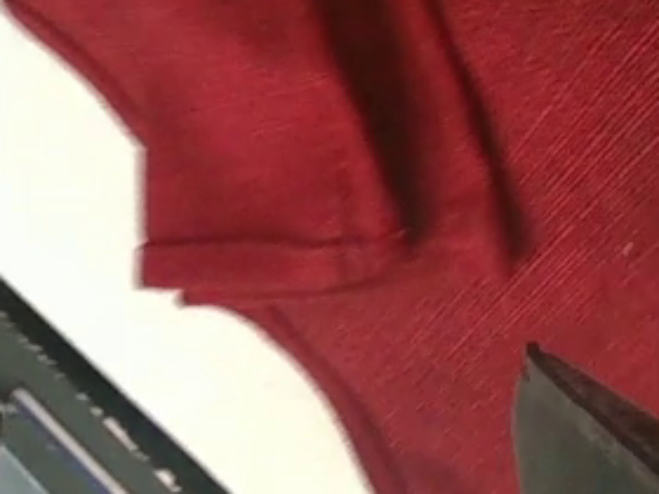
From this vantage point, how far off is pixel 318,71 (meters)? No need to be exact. About 0.17m.
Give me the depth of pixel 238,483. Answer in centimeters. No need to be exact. About 33cm.
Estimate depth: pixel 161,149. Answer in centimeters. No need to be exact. About 21cm.
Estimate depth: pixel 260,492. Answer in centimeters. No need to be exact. About 32cm.
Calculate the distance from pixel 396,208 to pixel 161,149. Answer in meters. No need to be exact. About 0.06m.
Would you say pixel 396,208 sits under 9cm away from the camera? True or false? False.
